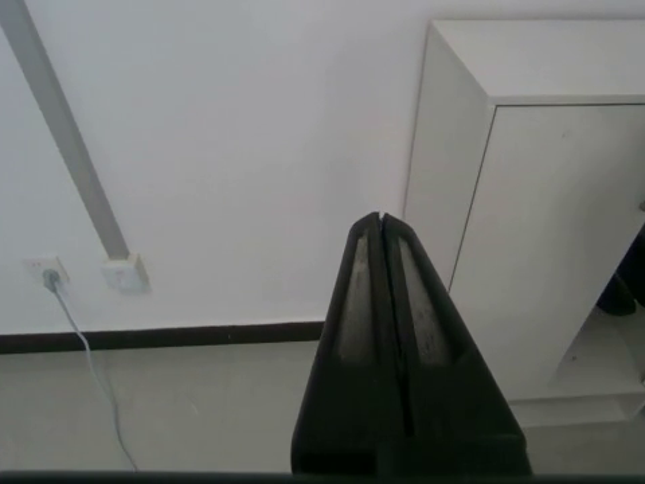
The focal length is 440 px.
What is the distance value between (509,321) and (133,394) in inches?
34.66

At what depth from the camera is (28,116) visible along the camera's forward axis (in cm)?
75.3

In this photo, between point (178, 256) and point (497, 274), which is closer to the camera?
point (497, 274)

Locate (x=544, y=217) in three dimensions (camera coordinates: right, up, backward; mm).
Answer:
(279, 31, -539)

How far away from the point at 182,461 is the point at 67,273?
0.48 meters

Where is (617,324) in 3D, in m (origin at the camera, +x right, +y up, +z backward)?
(0.698, -0.196, -1.002)

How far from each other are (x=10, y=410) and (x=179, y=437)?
412mm

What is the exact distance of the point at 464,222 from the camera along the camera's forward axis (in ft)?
1.77

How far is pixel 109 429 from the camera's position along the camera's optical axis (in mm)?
1025

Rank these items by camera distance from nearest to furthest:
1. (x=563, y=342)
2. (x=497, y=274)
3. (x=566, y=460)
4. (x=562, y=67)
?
(x=562, y=67) → (x=497, y=274) → (x=563, y=342) → (x=566, y=460)

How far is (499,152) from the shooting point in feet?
1.53

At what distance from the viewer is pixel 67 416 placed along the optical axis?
1.05 metres

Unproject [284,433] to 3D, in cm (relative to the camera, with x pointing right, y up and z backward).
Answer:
(-8.8, -43.8, -100.7)

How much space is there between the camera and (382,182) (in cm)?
85.7

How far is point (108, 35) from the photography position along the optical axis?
675mm

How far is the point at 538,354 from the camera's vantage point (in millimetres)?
775

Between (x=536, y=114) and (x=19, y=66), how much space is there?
29.19 inches

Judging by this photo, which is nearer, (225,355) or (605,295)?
(605,295)

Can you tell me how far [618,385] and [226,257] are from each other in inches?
35.54

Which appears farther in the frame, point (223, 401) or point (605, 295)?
point (223, 401)

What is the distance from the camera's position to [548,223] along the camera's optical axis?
54.8cm

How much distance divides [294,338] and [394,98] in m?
0.67

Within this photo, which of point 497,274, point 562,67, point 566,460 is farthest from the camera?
point 566,460
